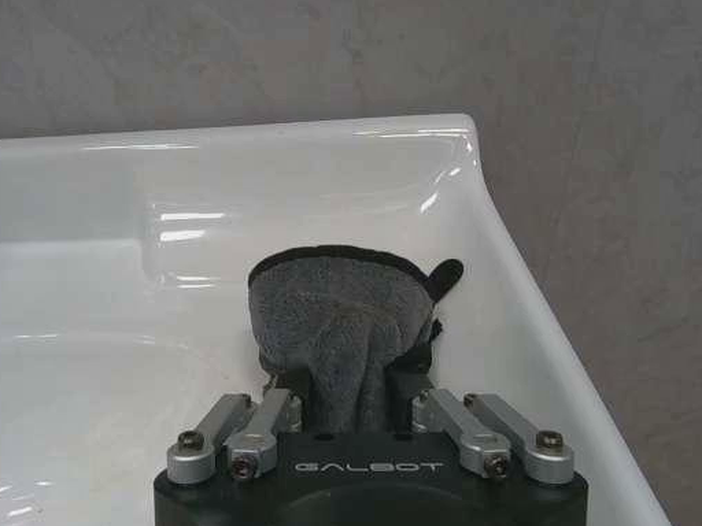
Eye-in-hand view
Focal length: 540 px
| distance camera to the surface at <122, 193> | 35 centimeters |
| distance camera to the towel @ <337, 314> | 20 centimeters |
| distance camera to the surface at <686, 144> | 41 centimeters |
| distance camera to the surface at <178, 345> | 30 centimeters |
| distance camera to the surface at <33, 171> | 34 centimeters |
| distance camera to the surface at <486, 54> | 35 centimeters |
